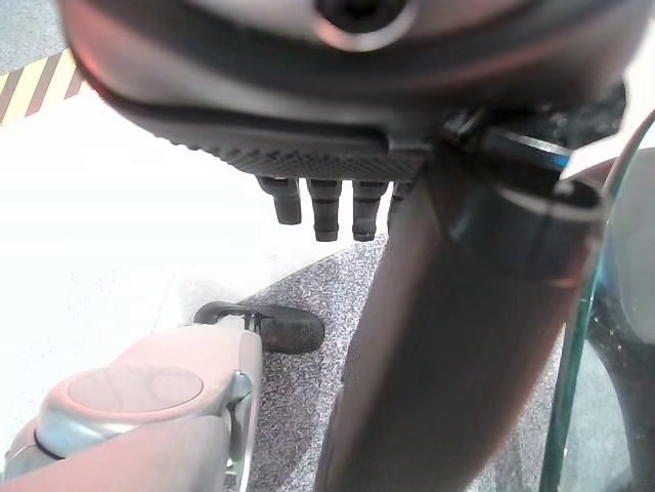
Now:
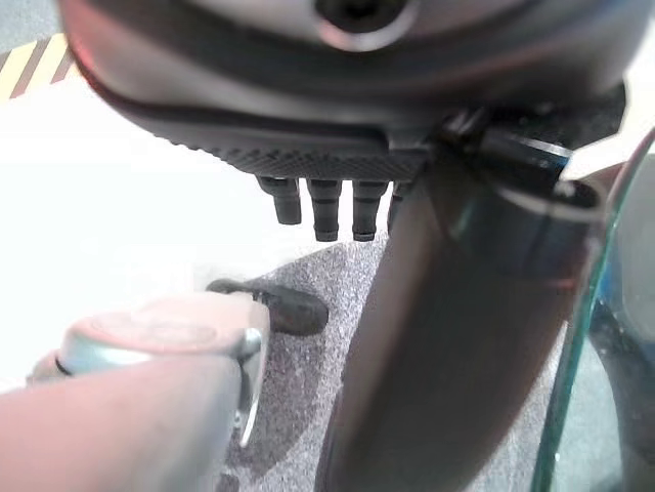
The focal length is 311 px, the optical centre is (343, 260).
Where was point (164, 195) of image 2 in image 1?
[148, 220]
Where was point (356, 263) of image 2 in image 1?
[350, 275]
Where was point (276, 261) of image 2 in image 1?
[269, 279]
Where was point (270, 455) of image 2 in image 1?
[275, 479]
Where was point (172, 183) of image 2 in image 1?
[156, 208]
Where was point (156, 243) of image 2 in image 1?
[143, 270]
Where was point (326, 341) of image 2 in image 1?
[325, 357]
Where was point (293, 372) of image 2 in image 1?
[292, 392]
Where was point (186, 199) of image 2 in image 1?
[172, 222]
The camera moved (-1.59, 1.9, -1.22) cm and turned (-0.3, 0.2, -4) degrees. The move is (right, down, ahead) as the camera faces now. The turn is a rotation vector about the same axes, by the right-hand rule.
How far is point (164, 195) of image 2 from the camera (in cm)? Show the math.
In image 1: (148, 220)
Lens distortion: small
Without the rotation = (148, 220) rotated by (0.3, -0.2, 4) degrees = (150, 205)
Parallax in x = 150 - 164 = -14 px
Pixels from centre = 150 - 343 = -193 px
Depth = (focal length * move right - pixels from centre * move ahead) / parallax = (311 * (-1.59) - (-193) * (-1.22)) / (-14) = (-494.49 - 235.46) / (-14) = -729.95 / (-14) = 52.1 cm
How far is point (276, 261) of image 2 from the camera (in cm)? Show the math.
In image 1: (269, 279)
Lens distortion: small
Without the rotation = (269, 279) rotated by (0.3, -0.2, 4) degrees = (267, 272)
Parallax in y = 272 - 261 = 11 px
Pixels from centre = 272 - 260 = 12 px
Depth = (focal length * move down - pixels from centre * move ahead) / parallax = (311 * 1.9 - 12 * (-1.22)) / 11 = (590.9 - (-14.64)) / 11 = 605.54 / 11 = 55.0 cm
